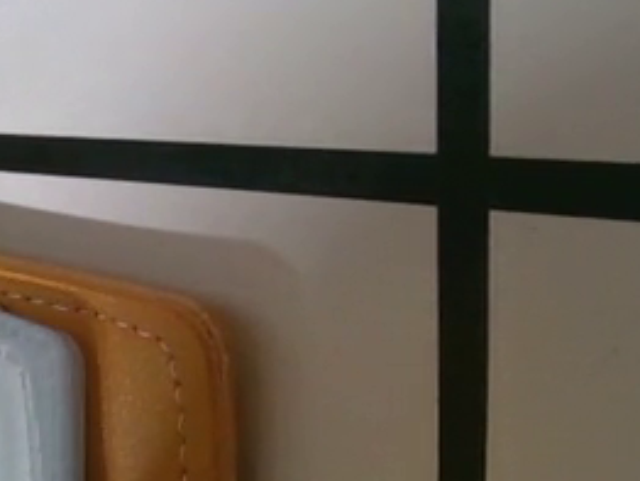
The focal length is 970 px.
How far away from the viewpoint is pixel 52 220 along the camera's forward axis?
0.095 metres

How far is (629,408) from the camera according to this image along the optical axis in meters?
0.072

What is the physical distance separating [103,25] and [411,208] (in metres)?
0.033

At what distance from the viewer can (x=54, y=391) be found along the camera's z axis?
8.4 cm

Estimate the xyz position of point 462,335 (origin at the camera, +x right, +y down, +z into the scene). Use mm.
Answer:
(11, 7, 77)

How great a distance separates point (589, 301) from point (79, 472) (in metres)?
0.048

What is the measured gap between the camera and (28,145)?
0.094 m

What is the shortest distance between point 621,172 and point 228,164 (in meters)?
0.031

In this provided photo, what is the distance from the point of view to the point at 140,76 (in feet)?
0.278

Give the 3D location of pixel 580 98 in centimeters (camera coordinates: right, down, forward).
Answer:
(1.7, -1.0, 6.8)

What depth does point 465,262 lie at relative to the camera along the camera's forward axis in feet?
0.246

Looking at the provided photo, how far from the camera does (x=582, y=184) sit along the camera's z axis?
2.73 inches

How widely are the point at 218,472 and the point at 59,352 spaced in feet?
0.058

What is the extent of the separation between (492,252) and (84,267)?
0.135 ft

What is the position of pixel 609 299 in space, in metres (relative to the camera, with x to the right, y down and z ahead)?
(0.020, 0.004, 0.071)

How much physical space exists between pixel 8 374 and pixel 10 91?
0.094 feet

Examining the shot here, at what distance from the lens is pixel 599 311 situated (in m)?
0.071

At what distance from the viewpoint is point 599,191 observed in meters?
0.069
